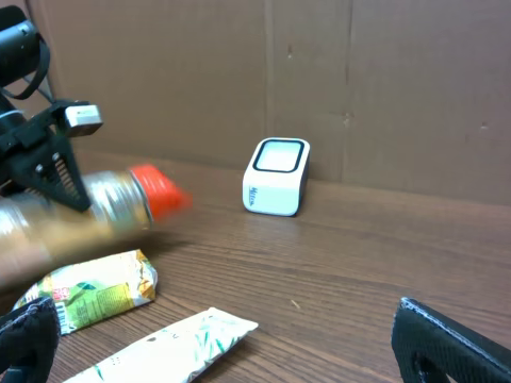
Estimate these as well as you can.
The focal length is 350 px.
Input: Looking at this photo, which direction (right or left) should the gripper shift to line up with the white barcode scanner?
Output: Right.
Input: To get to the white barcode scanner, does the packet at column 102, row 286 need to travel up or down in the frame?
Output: Up.
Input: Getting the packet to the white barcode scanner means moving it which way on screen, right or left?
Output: Right.
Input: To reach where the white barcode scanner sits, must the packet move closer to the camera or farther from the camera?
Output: Farther.
